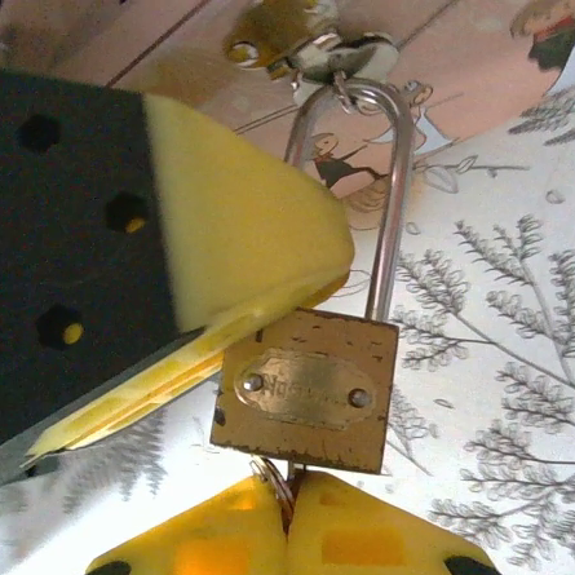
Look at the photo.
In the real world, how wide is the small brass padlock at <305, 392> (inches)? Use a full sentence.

Edge to edge, the small brass padlock at <305, 392> spans 1.1 in.

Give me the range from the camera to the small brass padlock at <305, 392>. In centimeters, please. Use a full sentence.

The small brass padlock at <305, 392> sits 8.2 cm from the camera.

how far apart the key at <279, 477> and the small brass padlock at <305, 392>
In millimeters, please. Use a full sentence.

distance from the key at <279, 477> to the small brass padlock at <305, 392> is roughly 17 mm

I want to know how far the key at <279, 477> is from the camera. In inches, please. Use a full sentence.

The range from the camera to the key at <279, 477> is 3.4 in.

